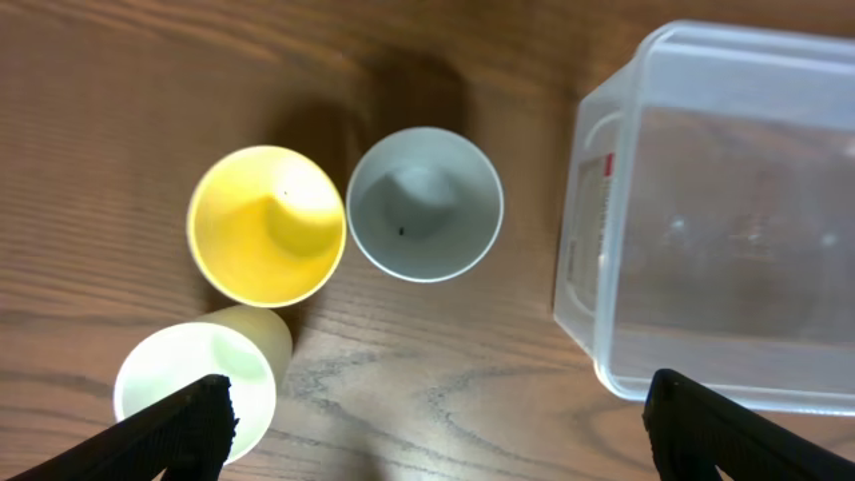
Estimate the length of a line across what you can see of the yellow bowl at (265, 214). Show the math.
Actual size ≈ 7.9 cm
Edge pixels: (266, 146), (266, 306)
Apparent size = 306 - 146 = 160 px
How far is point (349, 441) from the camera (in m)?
0.309
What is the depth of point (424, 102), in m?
0.291
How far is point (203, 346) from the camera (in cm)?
28.7
